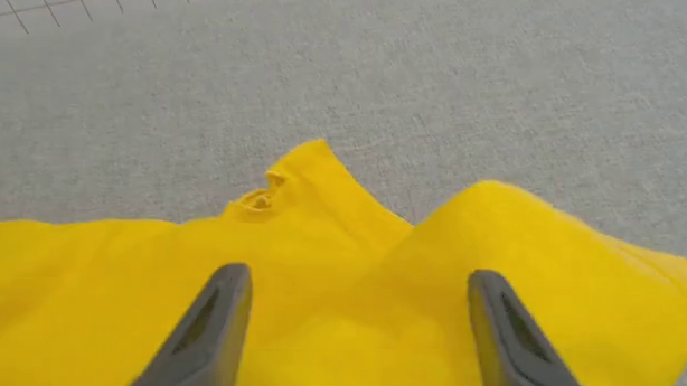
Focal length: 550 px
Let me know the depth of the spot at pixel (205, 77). 287 mm.
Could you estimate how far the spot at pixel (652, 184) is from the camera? 226 mm.
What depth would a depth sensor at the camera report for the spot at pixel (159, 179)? 236 mm.
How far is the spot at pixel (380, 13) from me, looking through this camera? 318 mm.
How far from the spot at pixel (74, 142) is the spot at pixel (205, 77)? 72 mm.
